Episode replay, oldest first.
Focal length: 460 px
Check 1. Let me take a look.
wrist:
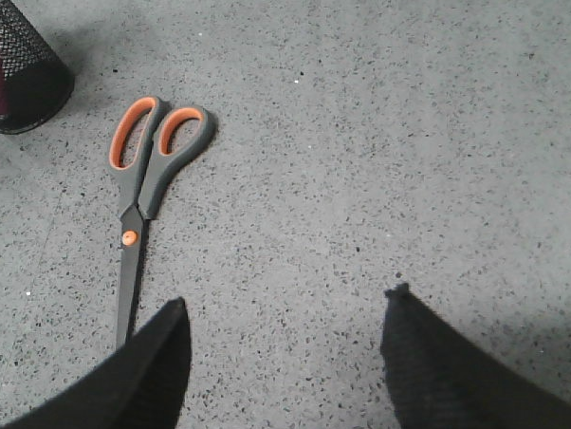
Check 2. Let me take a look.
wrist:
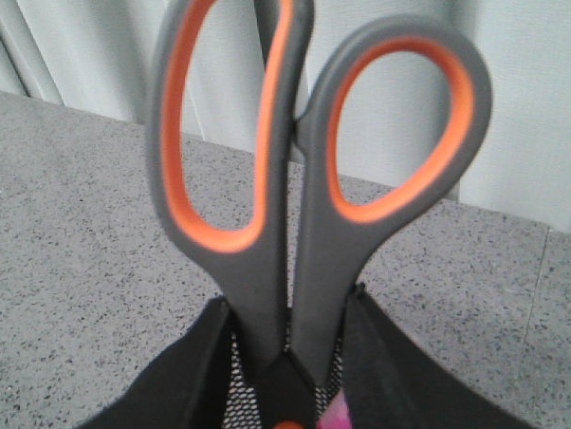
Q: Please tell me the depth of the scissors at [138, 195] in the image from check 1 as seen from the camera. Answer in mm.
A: 324 mm
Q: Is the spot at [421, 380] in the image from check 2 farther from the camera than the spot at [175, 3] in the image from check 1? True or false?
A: false
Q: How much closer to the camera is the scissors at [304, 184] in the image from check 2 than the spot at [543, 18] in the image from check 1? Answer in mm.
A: 228 mm
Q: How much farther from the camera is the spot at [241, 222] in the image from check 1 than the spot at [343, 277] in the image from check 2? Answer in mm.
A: 201 mm
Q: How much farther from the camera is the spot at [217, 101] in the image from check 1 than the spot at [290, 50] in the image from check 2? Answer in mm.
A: 278 mm
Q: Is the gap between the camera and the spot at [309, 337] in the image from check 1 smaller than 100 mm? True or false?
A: false
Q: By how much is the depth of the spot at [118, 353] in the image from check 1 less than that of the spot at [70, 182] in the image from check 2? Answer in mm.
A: 314 mm
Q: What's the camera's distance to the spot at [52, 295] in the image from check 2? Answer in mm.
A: 302 mm
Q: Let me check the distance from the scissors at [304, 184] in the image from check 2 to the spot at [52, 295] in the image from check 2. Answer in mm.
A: 264 mm
